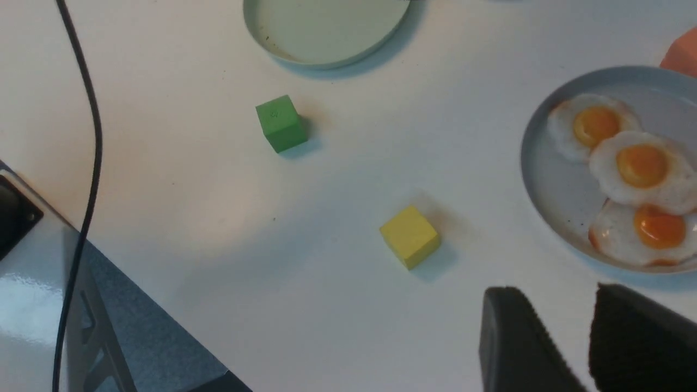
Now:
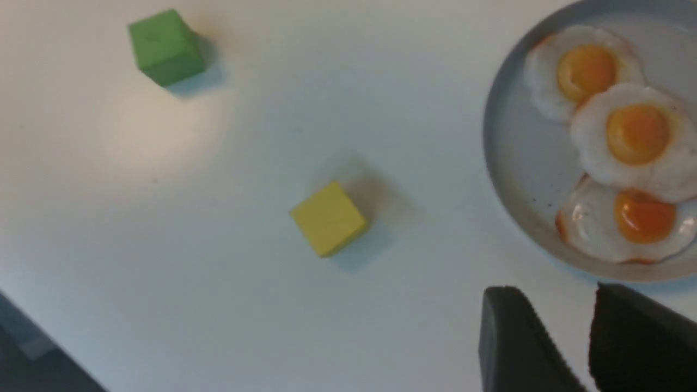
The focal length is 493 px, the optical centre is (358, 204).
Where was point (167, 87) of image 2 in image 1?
[281, 152]
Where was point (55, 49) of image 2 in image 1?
[196, 133]
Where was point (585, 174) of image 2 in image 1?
[606, 198]
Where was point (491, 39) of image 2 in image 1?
[521, 109]
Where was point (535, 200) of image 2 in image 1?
[568, 219]
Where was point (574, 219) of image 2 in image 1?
[603, 233]
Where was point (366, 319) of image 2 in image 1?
[439, 317]
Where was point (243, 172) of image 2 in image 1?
[337, 210]
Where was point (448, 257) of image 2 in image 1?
[503, 266]
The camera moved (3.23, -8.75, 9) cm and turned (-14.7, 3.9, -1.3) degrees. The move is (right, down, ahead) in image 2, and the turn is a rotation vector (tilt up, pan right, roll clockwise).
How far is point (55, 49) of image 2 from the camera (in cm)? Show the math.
In image 1: (196, 133)
Lens distortion: small
Without the rotation = (196, 133) rotated by (14.7, -3.9, 1.3) degrees = (147, -13)
Parallax in x = 147 - 55 = 92 px
Pixels from centre = 147 - 358 = -211 px
Depth = (focal length × move right - pixels from centre × move ahead) / parallax = (493 × 3.23 - (-211) × 9) / 92 = (1592.39 - (-1899)) / 92 = 3491.39 / 92 = 37.9 cm
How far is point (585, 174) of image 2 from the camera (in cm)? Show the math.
In image 1: (606, 198)
Lens distortion: small
Without the rotation = (606, 198) rotated by (14.7, -3.9, 1.3) degrees = (574, 76)
Parallax in y = 76 - 174 = -98 px
Pixels from centre = 76 - 204 = -128 px
Depth = (focal length × move down - pixels from centre × move ahead) / parallax = (493 × (-8.75) - (-128) × 9) / (-98) = (-4313.75 - (-1152)) / (-98) = -3161.75 / (-98) = 32.3 cm
